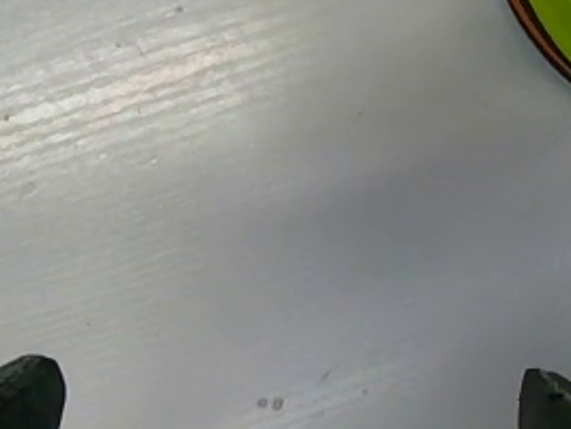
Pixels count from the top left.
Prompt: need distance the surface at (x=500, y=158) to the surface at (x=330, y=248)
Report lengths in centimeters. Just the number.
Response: 6.2

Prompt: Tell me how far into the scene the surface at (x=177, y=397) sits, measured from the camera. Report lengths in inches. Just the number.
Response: 11.1

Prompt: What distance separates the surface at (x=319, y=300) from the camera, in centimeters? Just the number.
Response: 27.8

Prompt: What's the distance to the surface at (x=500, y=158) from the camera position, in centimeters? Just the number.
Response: 27.0

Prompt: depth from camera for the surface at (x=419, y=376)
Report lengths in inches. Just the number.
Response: 11.1

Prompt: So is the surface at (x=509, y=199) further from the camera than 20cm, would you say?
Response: yes

